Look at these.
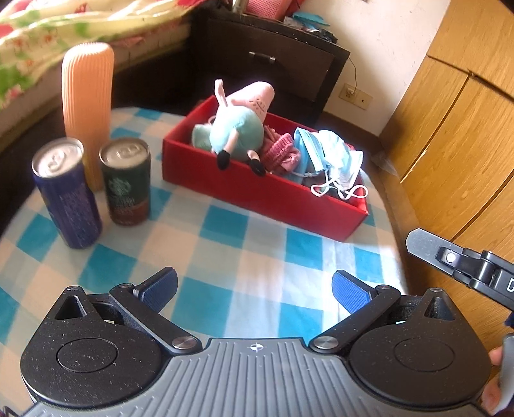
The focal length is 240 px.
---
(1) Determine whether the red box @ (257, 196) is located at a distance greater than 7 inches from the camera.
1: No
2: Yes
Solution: 2
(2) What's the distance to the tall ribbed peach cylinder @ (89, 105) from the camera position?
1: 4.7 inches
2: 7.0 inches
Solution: 2
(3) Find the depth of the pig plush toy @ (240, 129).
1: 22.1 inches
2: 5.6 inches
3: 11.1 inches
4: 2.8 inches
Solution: 3
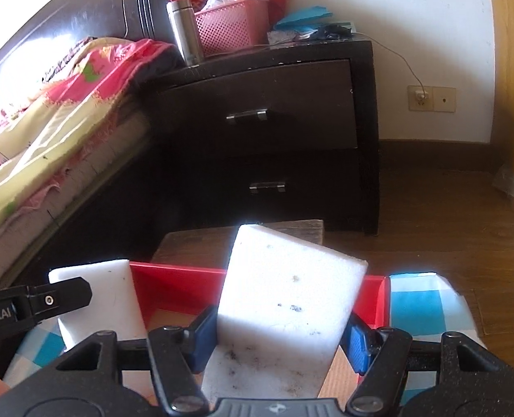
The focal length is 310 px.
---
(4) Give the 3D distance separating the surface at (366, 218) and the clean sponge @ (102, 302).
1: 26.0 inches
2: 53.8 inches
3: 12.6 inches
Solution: 1
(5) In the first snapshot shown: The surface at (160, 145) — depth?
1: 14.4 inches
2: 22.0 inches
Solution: 1
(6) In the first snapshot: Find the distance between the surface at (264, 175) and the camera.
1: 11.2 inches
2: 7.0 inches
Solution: 1
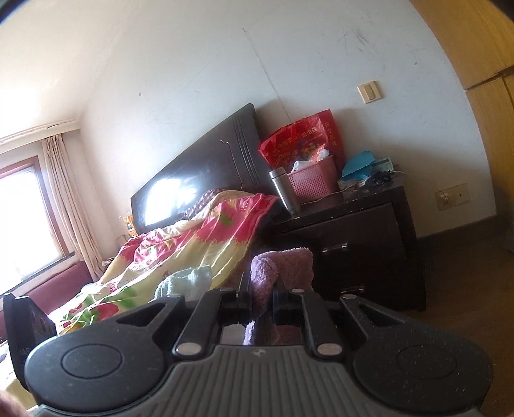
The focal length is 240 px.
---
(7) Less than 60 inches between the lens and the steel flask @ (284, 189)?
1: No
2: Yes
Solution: 2
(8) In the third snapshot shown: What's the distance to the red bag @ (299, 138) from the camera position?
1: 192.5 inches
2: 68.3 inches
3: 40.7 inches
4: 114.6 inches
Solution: 3
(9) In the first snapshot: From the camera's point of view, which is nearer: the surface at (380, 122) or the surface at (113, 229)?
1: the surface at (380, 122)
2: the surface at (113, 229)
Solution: 2
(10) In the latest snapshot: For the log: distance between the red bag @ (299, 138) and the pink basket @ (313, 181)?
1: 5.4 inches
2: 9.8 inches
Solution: 2
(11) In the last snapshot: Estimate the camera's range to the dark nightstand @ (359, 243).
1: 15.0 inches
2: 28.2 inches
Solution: 2
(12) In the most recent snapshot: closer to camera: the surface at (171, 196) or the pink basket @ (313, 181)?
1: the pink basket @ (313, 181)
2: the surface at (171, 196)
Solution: 1
